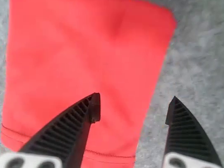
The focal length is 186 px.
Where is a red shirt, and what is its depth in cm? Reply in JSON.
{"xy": [80, 52], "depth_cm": 19.2}
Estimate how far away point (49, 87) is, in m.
0.208
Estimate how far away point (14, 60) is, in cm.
20.7
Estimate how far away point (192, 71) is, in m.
0.180
